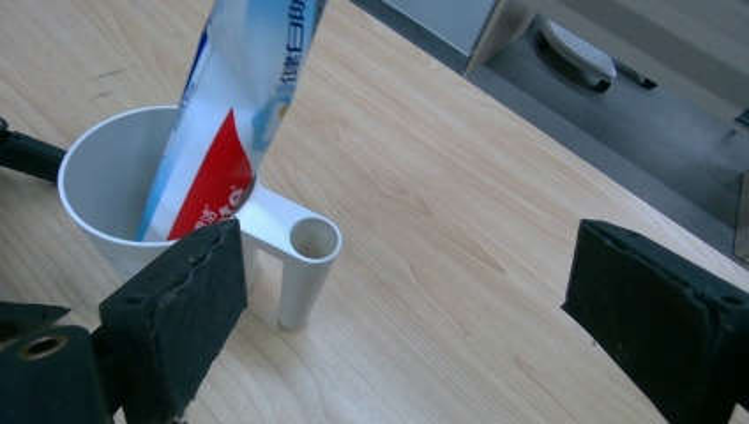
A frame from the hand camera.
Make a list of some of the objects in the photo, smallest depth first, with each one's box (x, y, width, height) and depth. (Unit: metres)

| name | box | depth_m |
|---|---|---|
| toothpaste tube | [136, 0, 189, 240] | 0.133 |
| white plastic cup | [58, 106, 285, 223] | 0.174 |

